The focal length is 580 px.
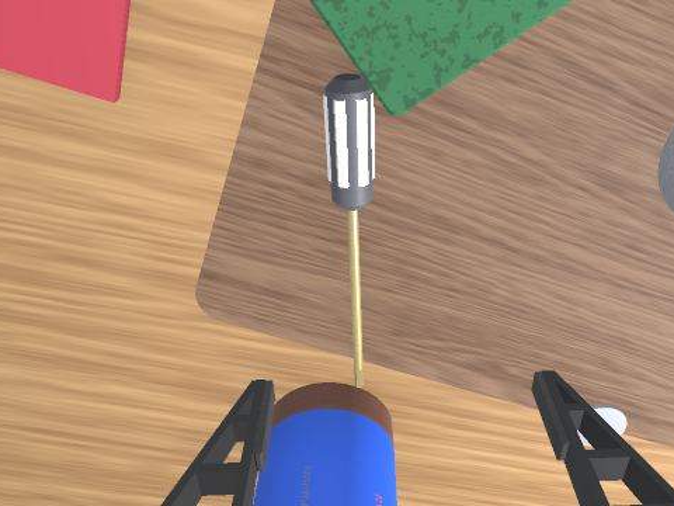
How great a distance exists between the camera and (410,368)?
0.24 metres

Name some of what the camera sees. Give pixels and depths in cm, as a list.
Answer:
- screwdriver (351,174): 18.0 cm

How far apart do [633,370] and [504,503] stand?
102mm

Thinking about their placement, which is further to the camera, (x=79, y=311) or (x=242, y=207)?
(x=79, y=311)

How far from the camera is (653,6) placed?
163 millimetres

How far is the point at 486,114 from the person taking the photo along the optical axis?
0.18 meters

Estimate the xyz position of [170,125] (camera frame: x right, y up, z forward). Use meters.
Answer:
(-0.054, 0.041, 0.190)

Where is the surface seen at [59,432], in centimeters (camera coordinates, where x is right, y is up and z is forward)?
(-12.6, -8.1, 27.0)

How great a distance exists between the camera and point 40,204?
20.7 cm

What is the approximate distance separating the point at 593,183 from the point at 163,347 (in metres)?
0.18

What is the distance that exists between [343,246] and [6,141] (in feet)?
0.38

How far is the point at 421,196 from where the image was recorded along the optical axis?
0.20m

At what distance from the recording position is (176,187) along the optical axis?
7.93 inches

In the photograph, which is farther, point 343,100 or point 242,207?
point 242,207

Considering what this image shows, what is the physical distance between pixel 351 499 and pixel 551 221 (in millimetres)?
121

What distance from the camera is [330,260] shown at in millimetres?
215

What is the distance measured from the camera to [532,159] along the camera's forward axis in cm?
19.0
